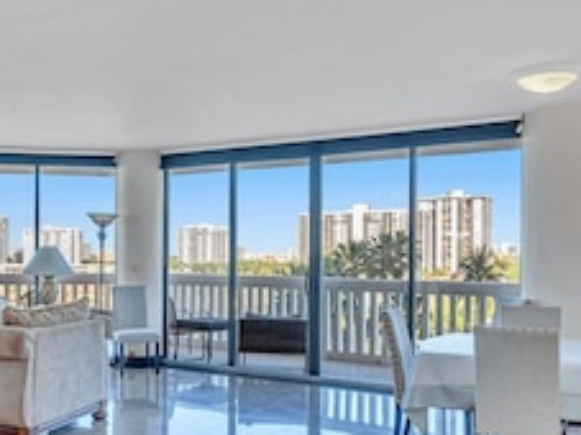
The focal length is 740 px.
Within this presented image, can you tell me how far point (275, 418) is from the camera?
18.7 ft

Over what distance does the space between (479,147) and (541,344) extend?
3.15m

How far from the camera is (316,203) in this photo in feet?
24.3

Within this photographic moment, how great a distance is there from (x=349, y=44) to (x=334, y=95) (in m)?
1.41

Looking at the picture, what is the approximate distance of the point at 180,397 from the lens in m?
6.38

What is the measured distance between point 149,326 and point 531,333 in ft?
16.4

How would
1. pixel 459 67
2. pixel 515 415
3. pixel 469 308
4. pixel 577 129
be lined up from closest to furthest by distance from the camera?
1. pixel 515 415
2. pixel 459 67
3. pixel 577 129
4. pixel 469 308

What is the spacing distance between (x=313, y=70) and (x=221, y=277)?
12.7 ft

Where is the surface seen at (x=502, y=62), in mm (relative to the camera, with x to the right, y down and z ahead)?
(1229, -913, 4564)

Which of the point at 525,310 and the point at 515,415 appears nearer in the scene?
the point at 515,415

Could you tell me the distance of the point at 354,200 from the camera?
7418mm

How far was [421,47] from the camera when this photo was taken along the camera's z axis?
4.19m

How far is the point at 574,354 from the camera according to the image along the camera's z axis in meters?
4.35

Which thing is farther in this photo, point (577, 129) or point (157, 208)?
point (157, 208)

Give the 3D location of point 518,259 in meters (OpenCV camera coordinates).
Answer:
(1.94, 0.37, 6.71)

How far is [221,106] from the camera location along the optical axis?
19.1 ft

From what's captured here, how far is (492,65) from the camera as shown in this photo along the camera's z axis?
4638 mm

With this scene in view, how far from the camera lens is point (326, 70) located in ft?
15.4

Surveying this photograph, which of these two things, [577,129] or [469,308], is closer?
[577,129]

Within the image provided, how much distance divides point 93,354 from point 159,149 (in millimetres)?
3214

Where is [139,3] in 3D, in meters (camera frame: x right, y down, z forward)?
(-0.69, -0.96, 3.30)

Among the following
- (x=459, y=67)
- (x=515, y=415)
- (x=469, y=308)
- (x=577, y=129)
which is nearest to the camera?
(x=515, y=415)

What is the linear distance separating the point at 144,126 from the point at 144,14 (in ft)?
11.0
